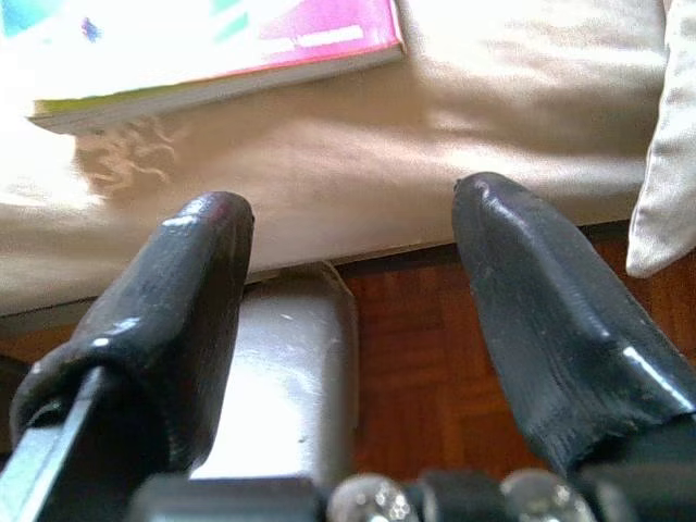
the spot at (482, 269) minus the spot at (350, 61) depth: -8.5 cm.
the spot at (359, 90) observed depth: 17.2 cm.
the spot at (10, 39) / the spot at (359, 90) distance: 14.6 cm.
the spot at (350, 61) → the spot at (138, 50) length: 8.6 cm.
